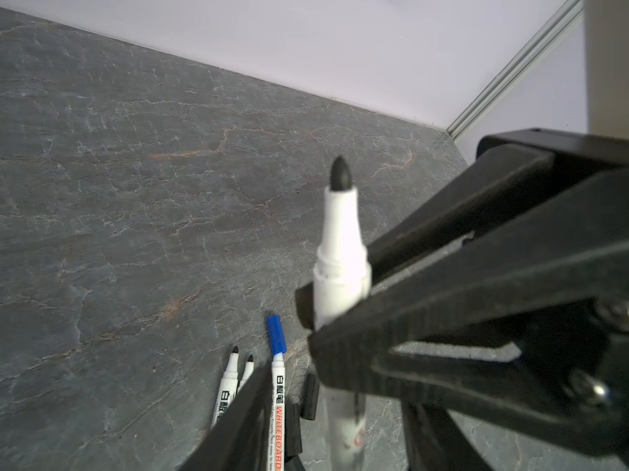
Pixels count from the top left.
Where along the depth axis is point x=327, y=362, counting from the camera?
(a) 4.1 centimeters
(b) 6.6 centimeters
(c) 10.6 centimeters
(b)

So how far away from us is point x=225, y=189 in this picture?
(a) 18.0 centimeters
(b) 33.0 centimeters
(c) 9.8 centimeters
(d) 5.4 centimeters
(b)

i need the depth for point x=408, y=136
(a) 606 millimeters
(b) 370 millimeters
(a)

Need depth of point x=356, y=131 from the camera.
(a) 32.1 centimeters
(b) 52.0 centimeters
(b)

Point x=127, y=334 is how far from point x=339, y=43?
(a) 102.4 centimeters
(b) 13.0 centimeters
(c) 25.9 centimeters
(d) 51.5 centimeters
(d)

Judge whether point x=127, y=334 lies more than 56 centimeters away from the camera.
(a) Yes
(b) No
(b)

